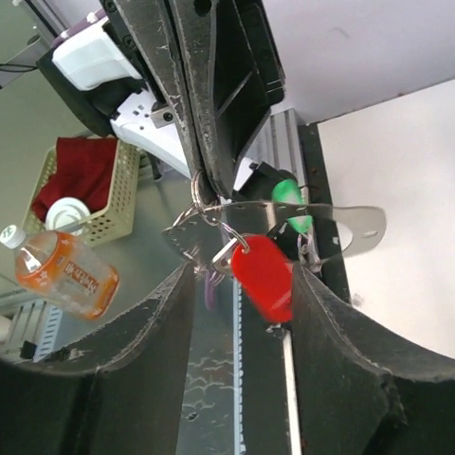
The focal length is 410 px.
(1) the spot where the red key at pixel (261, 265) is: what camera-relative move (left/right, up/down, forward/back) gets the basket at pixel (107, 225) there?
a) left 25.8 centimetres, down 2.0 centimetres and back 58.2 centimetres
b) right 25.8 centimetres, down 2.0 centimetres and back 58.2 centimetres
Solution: b)
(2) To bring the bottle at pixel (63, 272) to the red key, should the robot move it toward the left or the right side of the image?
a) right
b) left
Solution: a)
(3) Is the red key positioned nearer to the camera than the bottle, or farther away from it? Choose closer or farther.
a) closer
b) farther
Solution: a)
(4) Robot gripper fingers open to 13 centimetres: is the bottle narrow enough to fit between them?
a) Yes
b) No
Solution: a)
